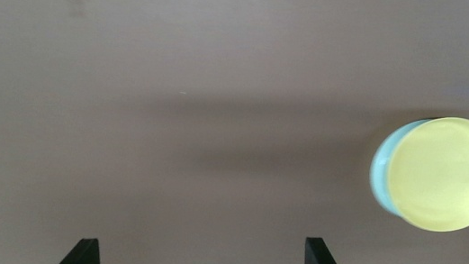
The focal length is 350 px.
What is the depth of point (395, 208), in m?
0.578
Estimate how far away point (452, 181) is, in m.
0.570
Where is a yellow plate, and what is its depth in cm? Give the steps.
Position in the image: (442, 186)
Opposite edges: (447, 117), (447, 230)
Size in the image = 230 - 117 = 113 px
True size ≈ 19.1 cm
Depth = focal length · true size / size in the image = 350 · 19.1 / 113 = 59.2 cm
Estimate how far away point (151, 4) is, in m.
0.527
